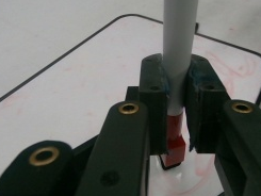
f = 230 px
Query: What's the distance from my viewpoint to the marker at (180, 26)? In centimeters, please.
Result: Close to 8 centimeters.
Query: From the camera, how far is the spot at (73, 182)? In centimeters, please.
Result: Roughly 7 centimeters.
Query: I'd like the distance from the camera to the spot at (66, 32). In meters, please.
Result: I'd estimate 0.24 meters.
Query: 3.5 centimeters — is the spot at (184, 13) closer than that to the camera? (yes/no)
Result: no
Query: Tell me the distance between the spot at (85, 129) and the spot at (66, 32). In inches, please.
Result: approx 5 inches
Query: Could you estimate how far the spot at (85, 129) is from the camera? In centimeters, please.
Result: The camera is 15 centimeters from the spot at (85, 129).
